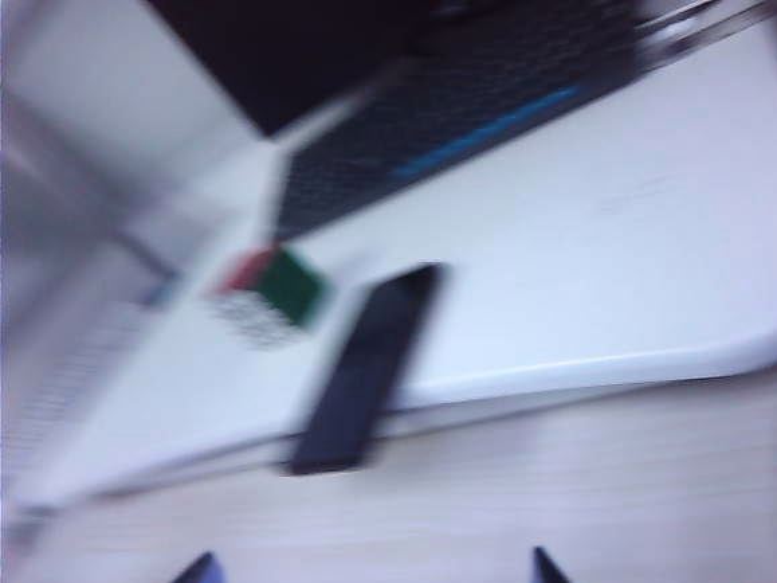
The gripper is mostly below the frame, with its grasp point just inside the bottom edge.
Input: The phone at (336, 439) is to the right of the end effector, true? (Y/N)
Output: N.
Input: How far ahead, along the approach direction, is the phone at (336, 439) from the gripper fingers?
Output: 0.182m.
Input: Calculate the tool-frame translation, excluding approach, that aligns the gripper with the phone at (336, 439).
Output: Left 0.049m, down 0.144m.
